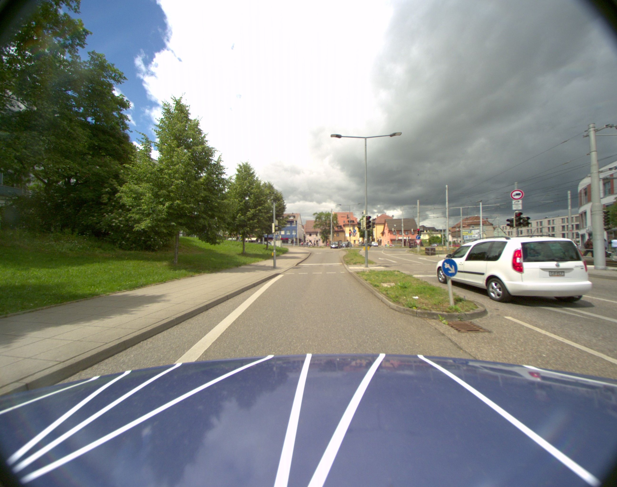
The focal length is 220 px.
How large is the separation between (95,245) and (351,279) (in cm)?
1599

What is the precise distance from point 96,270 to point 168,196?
429 cm

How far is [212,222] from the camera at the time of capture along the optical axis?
1111 centimetres

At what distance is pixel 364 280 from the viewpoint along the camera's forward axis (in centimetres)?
934

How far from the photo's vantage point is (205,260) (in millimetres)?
15305

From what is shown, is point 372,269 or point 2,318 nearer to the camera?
point 2,318

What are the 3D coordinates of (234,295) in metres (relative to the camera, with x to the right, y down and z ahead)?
(-2.38, 1.55, 6.82)

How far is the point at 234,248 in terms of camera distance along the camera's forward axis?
2612cm

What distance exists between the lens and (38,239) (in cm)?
1274

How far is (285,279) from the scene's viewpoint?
10540 mm

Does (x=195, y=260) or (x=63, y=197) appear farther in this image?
(x=63, y=197)

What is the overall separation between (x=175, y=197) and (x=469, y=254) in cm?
1199

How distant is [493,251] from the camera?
5736 millimetres

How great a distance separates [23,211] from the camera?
47.5ft

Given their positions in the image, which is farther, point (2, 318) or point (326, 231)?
point (326, 231)

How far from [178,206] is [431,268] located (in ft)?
50.8

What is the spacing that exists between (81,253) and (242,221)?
33.0 feet

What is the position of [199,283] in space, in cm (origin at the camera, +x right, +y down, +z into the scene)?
(-445, 151, 877)

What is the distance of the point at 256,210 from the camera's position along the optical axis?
65.3ft

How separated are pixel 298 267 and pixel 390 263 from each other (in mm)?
8423

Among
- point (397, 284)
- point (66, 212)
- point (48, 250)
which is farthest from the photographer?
point (66, 212)

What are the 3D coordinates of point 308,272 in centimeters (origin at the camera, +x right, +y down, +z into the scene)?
(-8, 160, 1316)

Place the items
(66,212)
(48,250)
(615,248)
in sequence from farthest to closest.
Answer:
(615,248) → (66,212) → (48,250)
